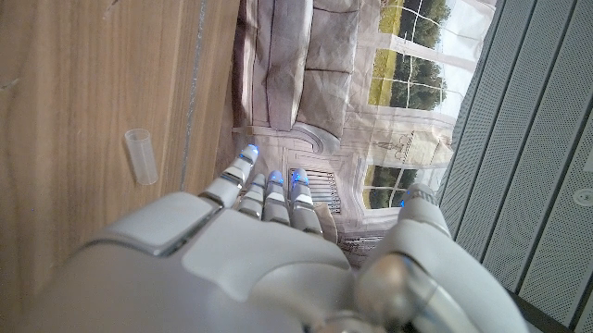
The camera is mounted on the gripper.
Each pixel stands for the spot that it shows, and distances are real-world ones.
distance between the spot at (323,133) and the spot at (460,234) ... 130 cm.
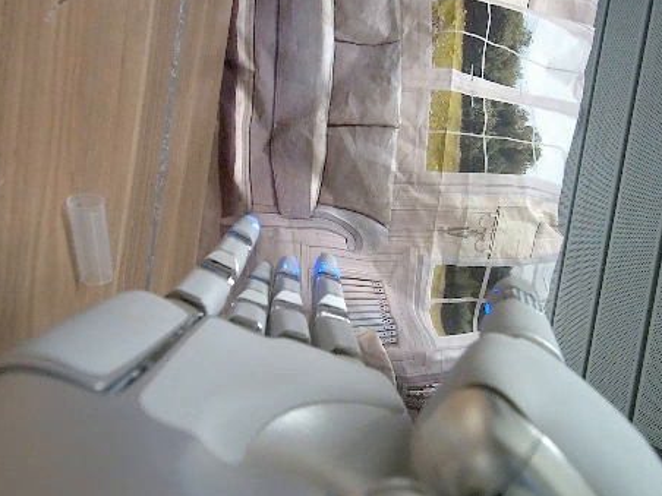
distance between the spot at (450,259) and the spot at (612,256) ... 109 cm.
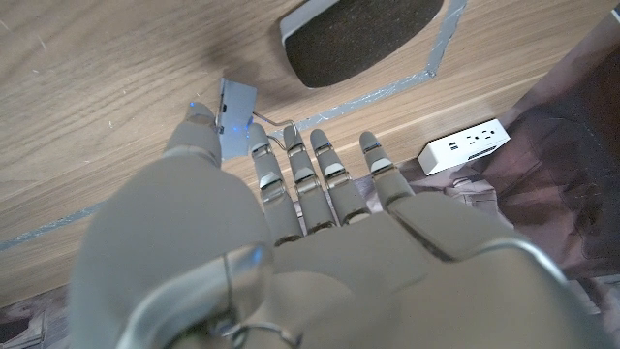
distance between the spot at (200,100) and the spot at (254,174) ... 16 cm.
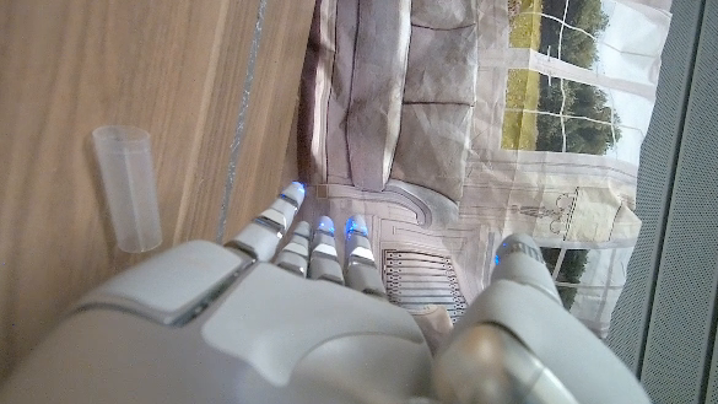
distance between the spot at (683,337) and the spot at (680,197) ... 52 cm.
